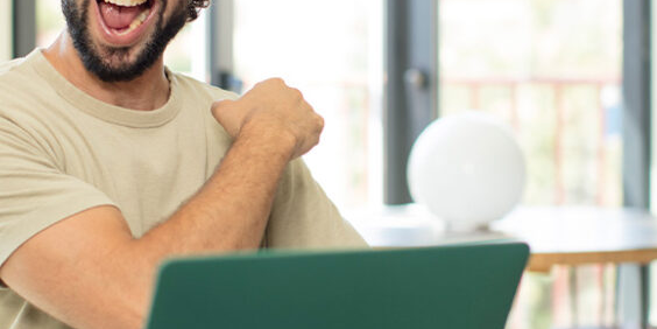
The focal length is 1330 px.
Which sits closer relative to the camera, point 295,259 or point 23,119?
point 295,259

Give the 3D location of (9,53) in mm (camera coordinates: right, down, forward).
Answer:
(-635, -222, 2627)

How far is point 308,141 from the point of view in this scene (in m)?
1.46

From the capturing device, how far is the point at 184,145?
1530 millimetres

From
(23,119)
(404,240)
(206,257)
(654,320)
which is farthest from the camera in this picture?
(654,320)

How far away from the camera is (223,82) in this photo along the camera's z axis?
357cm

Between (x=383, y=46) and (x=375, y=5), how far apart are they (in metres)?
0.14

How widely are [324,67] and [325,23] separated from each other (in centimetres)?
14

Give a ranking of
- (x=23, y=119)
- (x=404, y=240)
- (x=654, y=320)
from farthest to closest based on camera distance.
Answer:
(x=654, y=320)
(x=404, y=240)
(x=23, y=119)

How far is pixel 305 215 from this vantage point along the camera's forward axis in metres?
1.57

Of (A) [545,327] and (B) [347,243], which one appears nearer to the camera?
(B) [347,243]

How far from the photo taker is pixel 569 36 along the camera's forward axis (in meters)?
3.99

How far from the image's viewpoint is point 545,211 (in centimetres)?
329

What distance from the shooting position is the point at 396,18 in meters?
4.16

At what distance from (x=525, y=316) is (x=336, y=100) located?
90 centimetres

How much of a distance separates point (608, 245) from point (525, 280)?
4.90 ft

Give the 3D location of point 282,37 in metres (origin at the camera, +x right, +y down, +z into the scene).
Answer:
(-0.14, -0.39, 4.12)

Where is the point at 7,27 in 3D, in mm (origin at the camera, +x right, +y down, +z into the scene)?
(-639, -272, 2619)

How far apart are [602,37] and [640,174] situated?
0.44 meters

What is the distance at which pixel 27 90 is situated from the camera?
1405mm

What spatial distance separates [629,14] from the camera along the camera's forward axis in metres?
3.80

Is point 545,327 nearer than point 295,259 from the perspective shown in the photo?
No

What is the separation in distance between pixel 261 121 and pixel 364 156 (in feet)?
9.31
